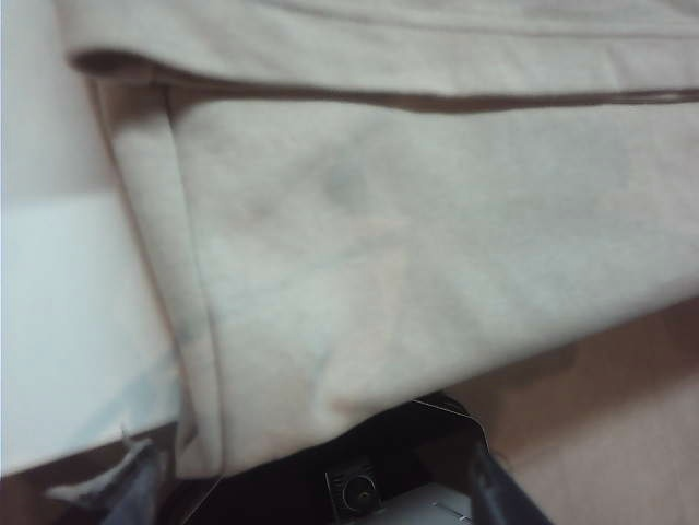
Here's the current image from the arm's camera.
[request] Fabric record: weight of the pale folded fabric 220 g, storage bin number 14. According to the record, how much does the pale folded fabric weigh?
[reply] 220 g
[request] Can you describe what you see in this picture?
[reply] A blurry close-up shows folded beige-grey fabric with a seam or hem along its edge, lying partly over a white surface, with dark gripper parts and a small round lens-like part at the bottom.
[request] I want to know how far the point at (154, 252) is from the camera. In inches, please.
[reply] That's 4.8 inches.
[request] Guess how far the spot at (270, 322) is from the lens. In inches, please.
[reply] That's 5.0 inches.
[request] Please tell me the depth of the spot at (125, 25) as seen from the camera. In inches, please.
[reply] Somewhere near 3.9 inches.
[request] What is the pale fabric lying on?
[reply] It is lying on a white surface, with part of it extending past that surface's edge.
